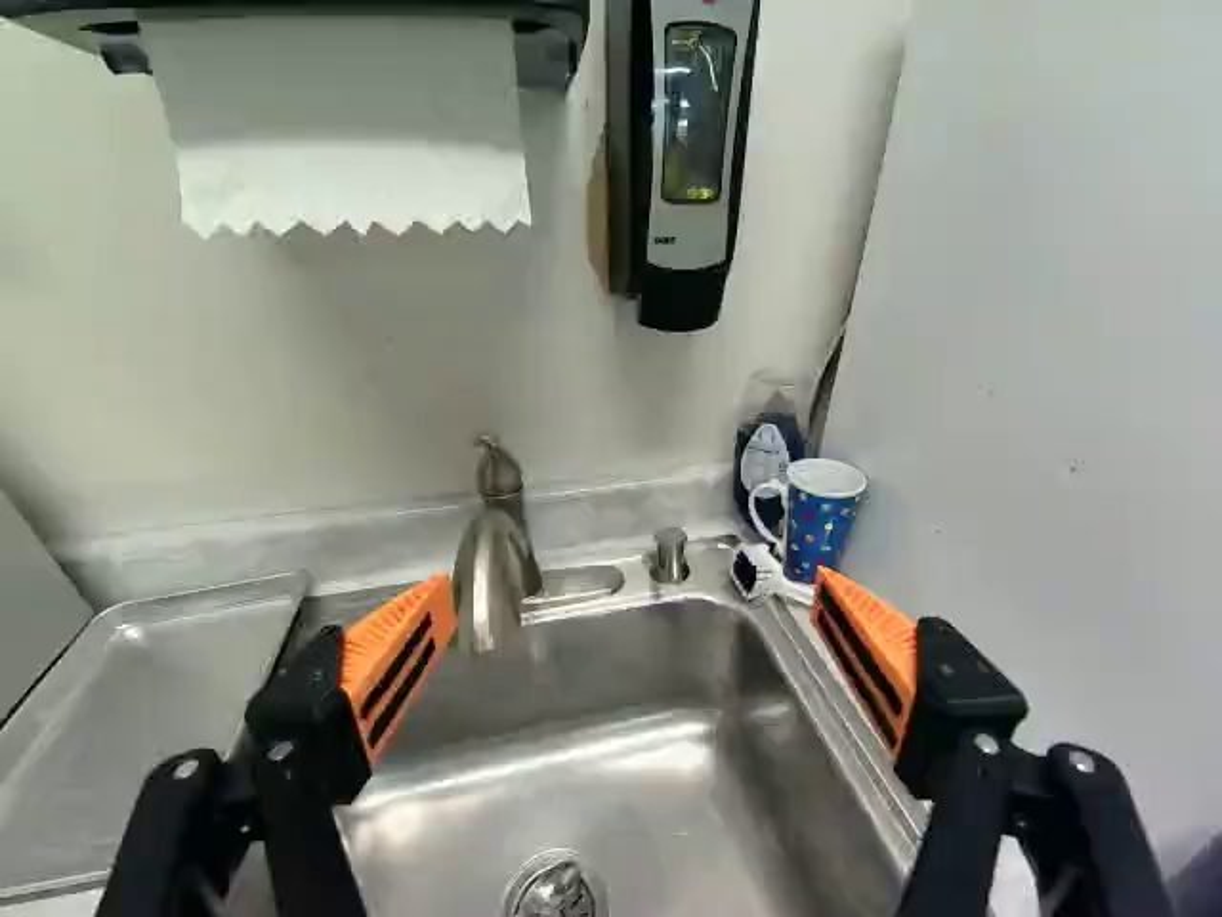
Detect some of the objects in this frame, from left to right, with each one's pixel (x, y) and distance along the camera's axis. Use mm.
metal faucet: [495, 570], 329 mm
wall soap dispenser: [680, 71], 357 mm
stainless steel sink: [688, 746], 604 mm
white scrub brush: [757, 574], 540 mm
dish soap bottle: [770, 432], 569 mm
blue patterned mug: [821, 497], 506 mm

